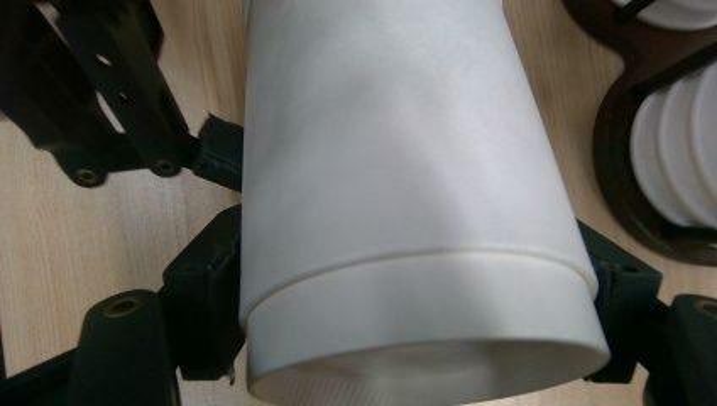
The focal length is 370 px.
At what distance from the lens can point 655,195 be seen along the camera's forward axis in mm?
159

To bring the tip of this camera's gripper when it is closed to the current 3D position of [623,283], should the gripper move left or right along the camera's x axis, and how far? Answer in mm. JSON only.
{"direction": "right", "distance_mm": 39}

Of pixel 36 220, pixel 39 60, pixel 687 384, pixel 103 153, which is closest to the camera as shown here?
pixel 687 384

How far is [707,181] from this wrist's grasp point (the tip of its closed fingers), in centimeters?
12.4

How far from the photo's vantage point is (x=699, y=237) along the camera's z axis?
150 millimetres

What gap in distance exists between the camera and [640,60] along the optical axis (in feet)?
0.57

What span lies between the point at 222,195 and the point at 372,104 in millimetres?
130

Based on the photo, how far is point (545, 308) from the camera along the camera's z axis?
51 millimetres

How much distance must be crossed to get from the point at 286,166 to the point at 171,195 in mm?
131

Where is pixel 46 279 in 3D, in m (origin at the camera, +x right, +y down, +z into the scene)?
(-0.142, 0.035, 0.167)

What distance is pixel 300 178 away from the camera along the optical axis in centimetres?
6.1

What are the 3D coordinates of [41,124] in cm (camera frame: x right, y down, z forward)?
(-7.4, -1.8, 8.5)

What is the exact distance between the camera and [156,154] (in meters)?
0.11

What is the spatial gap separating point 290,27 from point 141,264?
14.3 centimetres

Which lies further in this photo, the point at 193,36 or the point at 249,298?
the point at 193,36

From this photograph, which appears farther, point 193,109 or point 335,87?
point 193,109

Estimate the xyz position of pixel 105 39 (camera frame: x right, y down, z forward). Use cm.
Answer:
(-5.4, -3.5, 7.8)

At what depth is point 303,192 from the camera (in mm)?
59

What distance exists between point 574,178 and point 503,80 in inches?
5.27

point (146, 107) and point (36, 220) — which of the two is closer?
point (146, 107)

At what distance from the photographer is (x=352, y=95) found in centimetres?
6.2

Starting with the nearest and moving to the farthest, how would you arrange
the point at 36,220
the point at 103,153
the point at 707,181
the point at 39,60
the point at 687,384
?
the point at 687,384 < the point at 39,60 < the point at 103,153 < the point at 707,181 < the point at 36,220

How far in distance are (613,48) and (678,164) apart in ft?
0.23

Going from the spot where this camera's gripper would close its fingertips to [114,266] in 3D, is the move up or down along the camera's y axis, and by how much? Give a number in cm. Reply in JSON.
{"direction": "down", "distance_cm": 2.3}

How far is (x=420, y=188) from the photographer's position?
0.177ft

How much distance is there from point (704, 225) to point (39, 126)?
0.23m

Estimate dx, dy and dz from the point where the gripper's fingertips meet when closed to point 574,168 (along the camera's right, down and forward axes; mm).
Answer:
(96, -23, 65)
